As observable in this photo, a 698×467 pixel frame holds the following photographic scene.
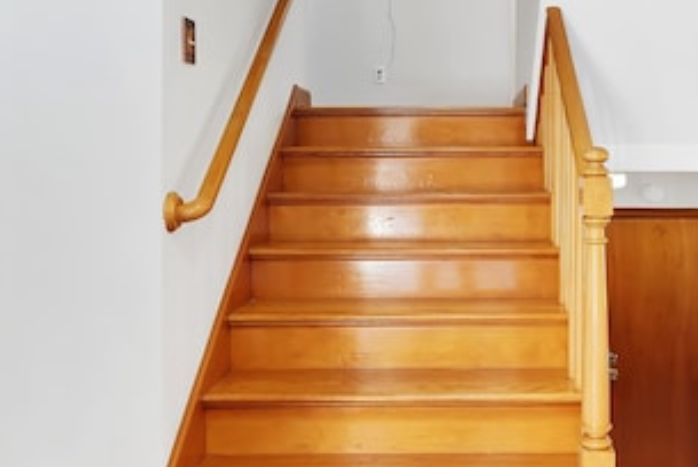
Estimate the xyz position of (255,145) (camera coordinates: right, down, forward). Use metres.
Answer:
(-0.34, -0.34, 3.22)

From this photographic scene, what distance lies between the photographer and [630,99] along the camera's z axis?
3280mm

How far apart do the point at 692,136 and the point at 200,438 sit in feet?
7.35

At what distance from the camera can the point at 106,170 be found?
228 cm

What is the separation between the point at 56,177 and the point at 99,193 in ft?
0.40

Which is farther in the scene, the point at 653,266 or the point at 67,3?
the point at 653,266

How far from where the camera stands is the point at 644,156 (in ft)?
11.2

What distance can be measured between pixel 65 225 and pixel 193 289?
0.41 metres

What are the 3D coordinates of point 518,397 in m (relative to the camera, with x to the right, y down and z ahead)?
(0.50, 0.47, 2.48)

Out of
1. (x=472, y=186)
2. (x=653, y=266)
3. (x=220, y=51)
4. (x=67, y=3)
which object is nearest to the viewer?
(x=67, y=3)

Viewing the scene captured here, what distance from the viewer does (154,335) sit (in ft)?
7.63

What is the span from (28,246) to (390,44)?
11.4 feet

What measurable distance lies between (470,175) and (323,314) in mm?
1043

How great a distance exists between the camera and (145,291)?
2.31 m

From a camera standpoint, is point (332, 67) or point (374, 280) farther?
point (332, 67)

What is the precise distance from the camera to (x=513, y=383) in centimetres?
260

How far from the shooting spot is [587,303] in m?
2.28

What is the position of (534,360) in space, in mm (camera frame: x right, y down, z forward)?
(607, 411, 2748)

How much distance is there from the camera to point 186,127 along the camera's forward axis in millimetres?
2448

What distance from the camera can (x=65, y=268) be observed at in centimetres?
233

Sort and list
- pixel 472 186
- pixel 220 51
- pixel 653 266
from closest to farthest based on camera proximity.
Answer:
1. pixel 220 51
2. pixel 472 186
3. pixel 653 266

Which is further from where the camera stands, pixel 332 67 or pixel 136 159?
pixel 332 67

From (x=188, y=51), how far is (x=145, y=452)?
3.57ft
